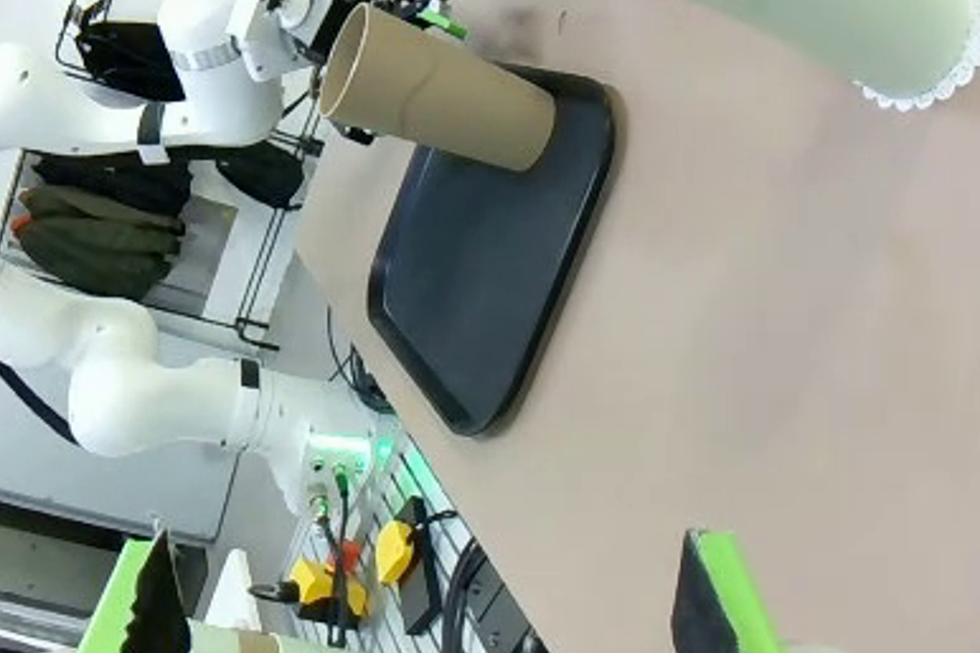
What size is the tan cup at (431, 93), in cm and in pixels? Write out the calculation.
Actual span ≈ 17.3 cm
Edges: (330, 55), (550, 138)
Span in the image = sqrt((550 - 330)^2 + (138 - 55)^2) = 235 px
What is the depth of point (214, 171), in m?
4.42
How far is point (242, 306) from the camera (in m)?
4.64
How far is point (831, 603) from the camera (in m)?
0.33
